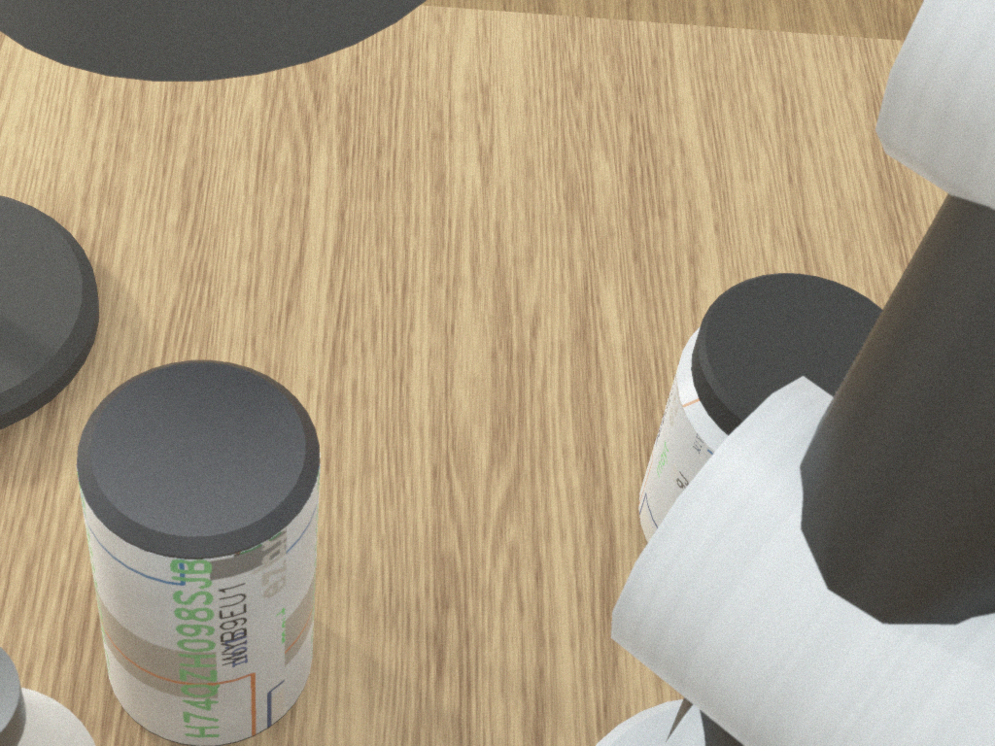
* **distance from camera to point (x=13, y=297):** 632 mm
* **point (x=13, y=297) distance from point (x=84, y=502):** 183 mm
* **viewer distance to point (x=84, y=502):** 472 mm
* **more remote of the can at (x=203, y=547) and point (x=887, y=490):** the can at (x=203, y=547)
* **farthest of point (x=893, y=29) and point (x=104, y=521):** point (x=893, y=29)
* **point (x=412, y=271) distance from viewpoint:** 683 mm
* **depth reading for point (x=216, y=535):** 460 mm
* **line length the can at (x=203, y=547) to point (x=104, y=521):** 28 mm
